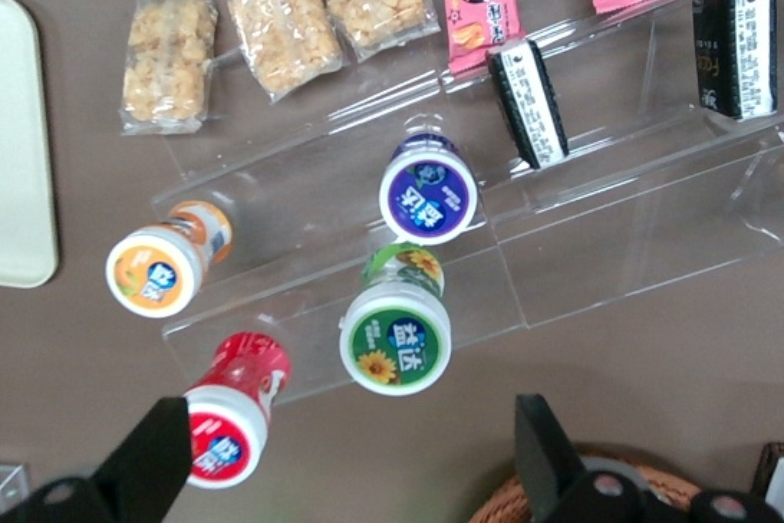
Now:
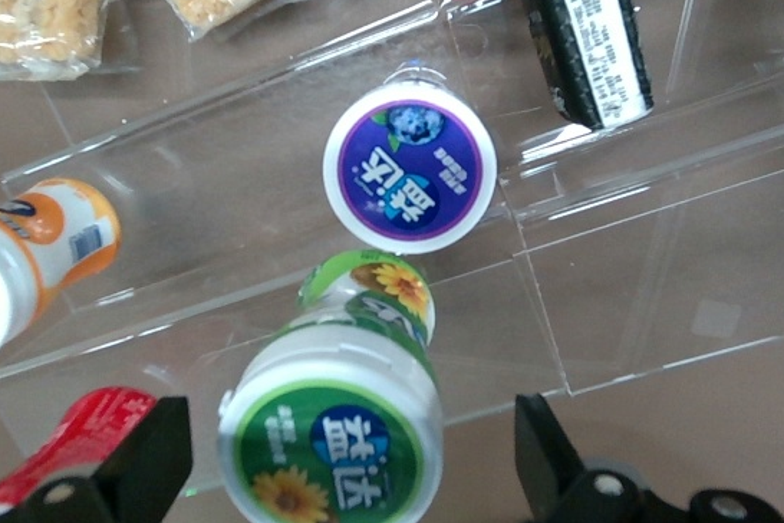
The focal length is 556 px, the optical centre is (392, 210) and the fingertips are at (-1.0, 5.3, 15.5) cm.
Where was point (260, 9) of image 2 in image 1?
[316, 77]
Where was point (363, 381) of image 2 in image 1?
[412, 306]
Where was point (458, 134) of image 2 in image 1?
[455, 178]
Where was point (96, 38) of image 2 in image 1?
[203, 101]
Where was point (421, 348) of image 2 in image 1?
[438, 295]
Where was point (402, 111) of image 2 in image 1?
[423, 166]
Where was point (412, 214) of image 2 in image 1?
[430, 223]
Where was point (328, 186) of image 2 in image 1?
[382, 208]
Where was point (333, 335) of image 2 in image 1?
[395, 286]
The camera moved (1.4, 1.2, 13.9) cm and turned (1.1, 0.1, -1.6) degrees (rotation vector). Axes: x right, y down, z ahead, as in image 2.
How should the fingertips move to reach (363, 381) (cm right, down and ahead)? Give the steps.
In image 1: (412, 306)
Lens distortion: small
Without the rotation = (412, 306) rotated by (-1.1, -0.1, 1.6) degrees = (408, 318)
Shift in y = 318 − 381 = -63 px
Pixels from centre = 318 − 210 = 108 px
Depth = (focal length × move down − pixels from centre × move ahead) ÷ shift = (556 × 1.2 − 108 × 13.9) ÷ (-63) = (667.2 − 1501.2) ÷ (-63) = -834 ÷ (-63) = 13.2 cm
Right of the camera = (x − centre x) × depth ÷ focal length = (363 − 392) × 13.2 ÷ 556 = -0.7 cm
Down from the camera = (y − centre y) × depth ÷ focal length = (381 − 210) × 13.2 ÷ 556 = 4.1 cm
Offset = (right, down, depth) − fingertips = (-0.7, 4.1, 13.2) − (-1.0, 5.3, 15.5) = (0.3, -1.2, -2.3) cm
Would closing now pinch that exact spot? maybe
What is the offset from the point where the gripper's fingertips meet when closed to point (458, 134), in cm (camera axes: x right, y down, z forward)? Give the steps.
In image 1: (455, 178)
Lens distortion: small
Without the rotation = (455, 178) rotated by (-1.1, -0.1, 1.6) degrees = (455, 190)
Shift in y = 190 − 134 = 56 px
Pixels from centre = 190 − 210 = -20 px
Depth = (focal length × move down − pixels from centre × move ahead) ÷ shift = (556 × 1.2 − (-20) × 13.9) ÷ 56 = (667.2 − (-278)) ÷ 56 = 945.2 ÷ 56 = 16.9 cm
Right of the camera = (x − centre x) × depth ÷ focal length = (458 − 392) × 16.9 ÷ 556 = 2.0 cm
Down from the camera = (y − centre y) × depth ÷ focal length = (134 − 210) × 16.9 ÷ 556 = -2.3 cm
Offset = (right, down, depth) − fingertips = (2.0, -2.3, 16.9) − (-1.0, 5.3, 15.5) = (3.0, -7.6, 1.4) cm
Would closing now pinch that exact spot? no
